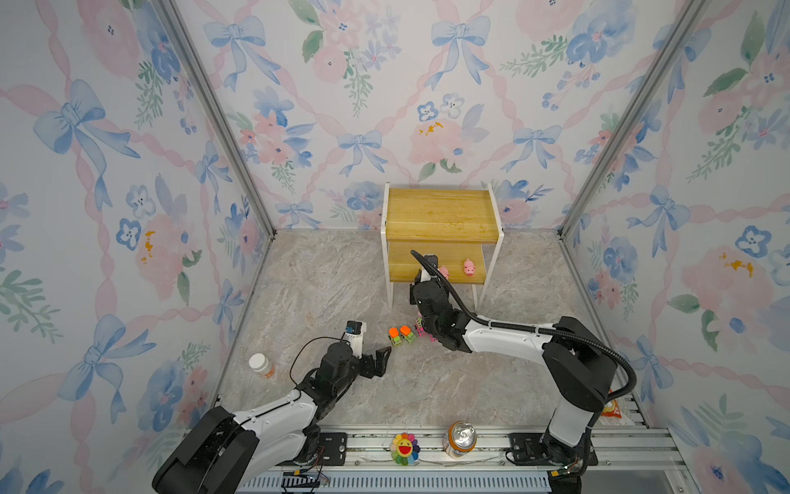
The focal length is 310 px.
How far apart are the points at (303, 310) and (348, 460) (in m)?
0.456
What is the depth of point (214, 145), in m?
0.902
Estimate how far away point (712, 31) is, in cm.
67.7
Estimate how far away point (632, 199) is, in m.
0.913
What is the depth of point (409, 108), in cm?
89.7
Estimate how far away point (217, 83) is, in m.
0.835
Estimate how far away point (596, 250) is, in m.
1.074
